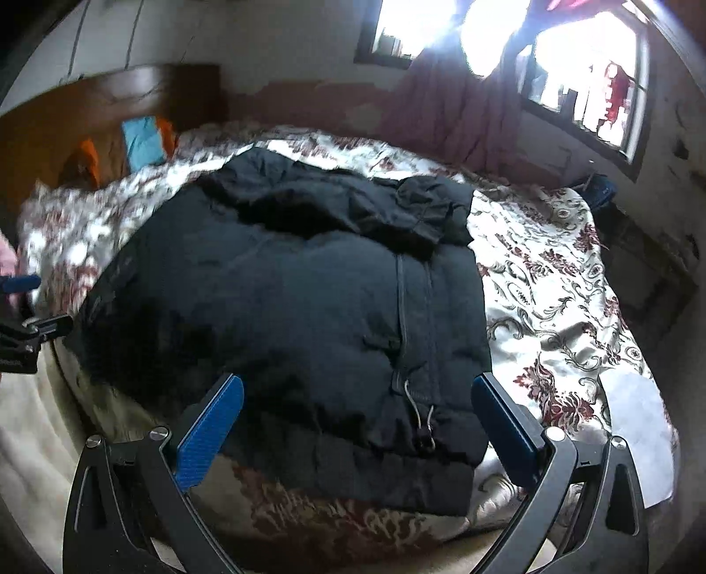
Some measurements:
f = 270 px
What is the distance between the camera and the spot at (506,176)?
About 44.5 inches from the camera.
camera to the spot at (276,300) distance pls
Around 9.3 inches.
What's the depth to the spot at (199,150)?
Depth: 38.3 inches.
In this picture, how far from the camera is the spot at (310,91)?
That's 45.4 inches.
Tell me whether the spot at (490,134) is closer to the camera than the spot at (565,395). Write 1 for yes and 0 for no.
0
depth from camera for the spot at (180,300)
I'd estimate 9.9 inches.
